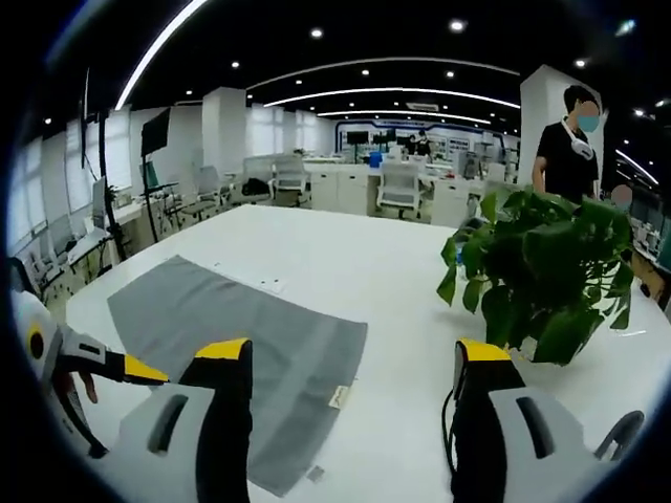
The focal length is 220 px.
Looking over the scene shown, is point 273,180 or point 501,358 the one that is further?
point 273,180

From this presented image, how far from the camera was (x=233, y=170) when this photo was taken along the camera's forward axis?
3.985m

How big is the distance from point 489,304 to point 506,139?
7140mm

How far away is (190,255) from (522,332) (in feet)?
2.903

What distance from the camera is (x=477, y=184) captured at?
220.0 centimetres

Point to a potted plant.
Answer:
[545, 272]

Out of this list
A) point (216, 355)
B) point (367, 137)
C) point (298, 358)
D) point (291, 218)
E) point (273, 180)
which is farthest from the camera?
point (367, 137)

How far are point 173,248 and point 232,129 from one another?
4.221 m

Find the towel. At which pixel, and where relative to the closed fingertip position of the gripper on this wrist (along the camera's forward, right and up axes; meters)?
(231, 325), offset (0.247, -0.241, -0.103)

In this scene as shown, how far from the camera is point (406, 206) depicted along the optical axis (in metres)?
2.451

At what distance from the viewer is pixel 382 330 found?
0.385 metres

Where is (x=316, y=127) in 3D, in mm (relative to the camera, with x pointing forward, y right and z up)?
(5821, -927, 3471)

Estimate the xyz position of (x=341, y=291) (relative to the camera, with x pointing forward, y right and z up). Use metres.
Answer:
(0.494, -0.014, -0.105)

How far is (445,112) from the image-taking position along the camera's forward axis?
504.5 cm

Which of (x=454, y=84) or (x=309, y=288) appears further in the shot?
(x=454, y=84)

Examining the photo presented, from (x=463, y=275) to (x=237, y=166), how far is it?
4767mm

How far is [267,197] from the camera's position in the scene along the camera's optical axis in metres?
2.512

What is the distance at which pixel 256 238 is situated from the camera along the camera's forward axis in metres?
0.760

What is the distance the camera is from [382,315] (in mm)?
421
